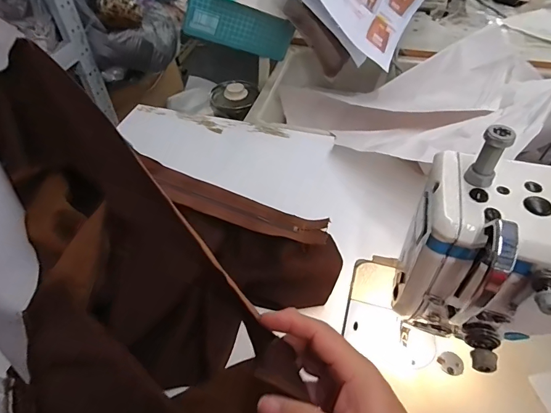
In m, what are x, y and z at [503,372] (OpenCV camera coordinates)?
(0.233, 0.170, 0.386)

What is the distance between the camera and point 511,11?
3.444ft

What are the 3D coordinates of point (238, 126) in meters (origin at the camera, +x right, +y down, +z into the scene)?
(-0.067, -0.144, 0.681)

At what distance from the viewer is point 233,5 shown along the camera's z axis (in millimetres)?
699

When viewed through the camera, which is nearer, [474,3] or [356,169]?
[356,169]

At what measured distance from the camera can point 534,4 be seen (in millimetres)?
1075

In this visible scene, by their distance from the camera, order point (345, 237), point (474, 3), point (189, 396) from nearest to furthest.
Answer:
point (189, 396)
point (345, 237)
point (474, 3)

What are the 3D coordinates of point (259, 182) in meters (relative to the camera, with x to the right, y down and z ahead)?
(-0.026, -0.039, 0.598)

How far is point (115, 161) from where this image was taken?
0.35m

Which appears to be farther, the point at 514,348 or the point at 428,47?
the point at 428,47

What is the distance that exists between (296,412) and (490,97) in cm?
63.0

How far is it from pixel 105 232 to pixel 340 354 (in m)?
0.25

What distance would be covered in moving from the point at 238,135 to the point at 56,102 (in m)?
0.37

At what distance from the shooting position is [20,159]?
33.1 cm

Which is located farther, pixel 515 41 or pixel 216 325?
pixel 515 41

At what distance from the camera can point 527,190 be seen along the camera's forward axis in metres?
0.25

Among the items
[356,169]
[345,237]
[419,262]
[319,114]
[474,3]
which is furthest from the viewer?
[474,3]

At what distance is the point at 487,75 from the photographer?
2.377 feet

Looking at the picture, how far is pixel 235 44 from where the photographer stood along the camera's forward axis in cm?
76.0

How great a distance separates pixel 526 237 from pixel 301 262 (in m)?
0.25

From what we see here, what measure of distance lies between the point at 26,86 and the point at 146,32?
1.21 meters

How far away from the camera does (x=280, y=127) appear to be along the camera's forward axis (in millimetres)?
682

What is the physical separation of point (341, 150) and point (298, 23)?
256 mm
